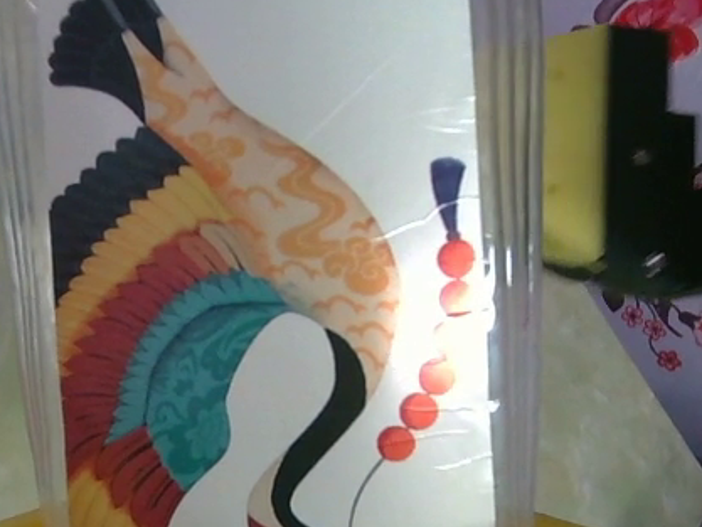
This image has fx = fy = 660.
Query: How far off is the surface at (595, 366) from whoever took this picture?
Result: Approximately 0.56 metres.
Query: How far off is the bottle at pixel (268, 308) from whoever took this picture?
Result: Approximately 0.06 metres.
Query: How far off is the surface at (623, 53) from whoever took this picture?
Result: Approximately 0.17 metres.
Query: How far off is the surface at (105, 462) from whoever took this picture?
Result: Approximately 0.06 metres.
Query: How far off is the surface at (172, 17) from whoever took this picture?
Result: Approximately 0.06 metres.
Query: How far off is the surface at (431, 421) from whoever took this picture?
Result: Approximately 0.06 metres.
